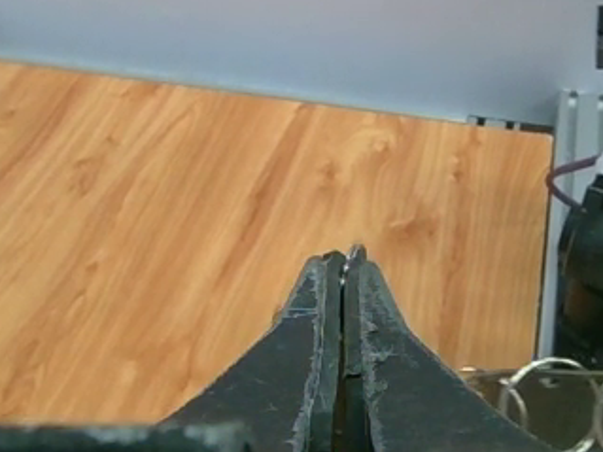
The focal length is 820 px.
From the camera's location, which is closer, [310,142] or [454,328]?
[454,328]

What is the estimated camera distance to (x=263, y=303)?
667mm

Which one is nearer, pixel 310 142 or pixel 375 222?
pixel 375 222

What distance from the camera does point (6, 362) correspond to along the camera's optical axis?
2.101ft

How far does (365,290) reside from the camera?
0.426 feet

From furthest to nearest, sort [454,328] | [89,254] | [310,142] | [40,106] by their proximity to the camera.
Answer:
[40,106] → [310,142] → [89,254] → [454,328]

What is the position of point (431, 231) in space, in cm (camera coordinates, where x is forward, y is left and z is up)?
(71.3, -11.5, -0.4)

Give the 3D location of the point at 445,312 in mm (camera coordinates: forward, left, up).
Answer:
(650, -115, -69)

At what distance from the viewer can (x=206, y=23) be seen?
2.961 ft

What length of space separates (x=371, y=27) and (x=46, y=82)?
1.183 feet

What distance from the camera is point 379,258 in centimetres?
69.4

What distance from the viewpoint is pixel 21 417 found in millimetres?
605

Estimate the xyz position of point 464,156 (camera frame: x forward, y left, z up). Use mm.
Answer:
(783, -158, 68)

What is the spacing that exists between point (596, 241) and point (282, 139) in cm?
37.5

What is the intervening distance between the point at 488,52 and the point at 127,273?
1.398ft

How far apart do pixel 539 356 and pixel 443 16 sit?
377mm

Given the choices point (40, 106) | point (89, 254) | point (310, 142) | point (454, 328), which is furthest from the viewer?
point (40, 106)

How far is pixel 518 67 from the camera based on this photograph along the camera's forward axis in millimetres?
835

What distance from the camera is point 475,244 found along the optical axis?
2.297ft

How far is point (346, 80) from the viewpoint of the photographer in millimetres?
904

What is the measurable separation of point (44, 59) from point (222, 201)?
0.394 meters

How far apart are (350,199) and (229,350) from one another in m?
0.191
